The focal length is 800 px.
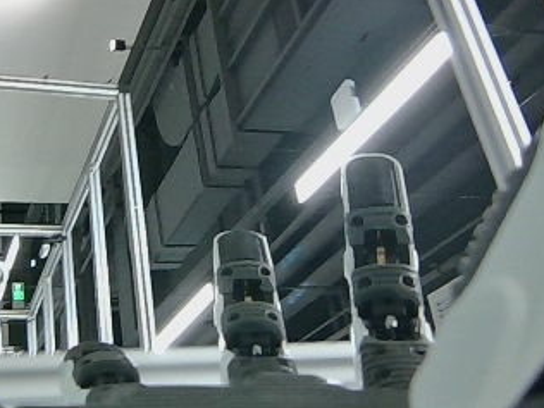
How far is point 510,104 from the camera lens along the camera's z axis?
85.2 cm

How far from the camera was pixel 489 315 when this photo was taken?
0.10 m

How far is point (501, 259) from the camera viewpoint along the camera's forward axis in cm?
9.9

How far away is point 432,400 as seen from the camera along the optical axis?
0.10m

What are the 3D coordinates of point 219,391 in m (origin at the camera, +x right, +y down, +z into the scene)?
(-0.008, 0.029, 0.127)

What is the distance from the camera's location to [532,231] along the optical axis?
0.318ft

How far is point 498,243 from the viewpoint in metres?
0.10

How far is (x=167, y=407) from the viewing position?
117mm

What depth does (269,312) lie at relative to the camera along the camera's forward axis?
0.24m

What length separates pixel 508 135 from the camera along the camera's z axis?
0.84 metres

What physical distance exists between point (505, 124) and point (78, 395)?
0.70m

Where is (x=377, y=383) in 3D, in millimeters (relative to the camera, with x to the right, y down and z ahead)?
(27, 47, 217)

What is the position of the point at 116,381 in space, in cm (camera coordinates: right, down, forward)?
(-4.0, 4.5, 20.3)
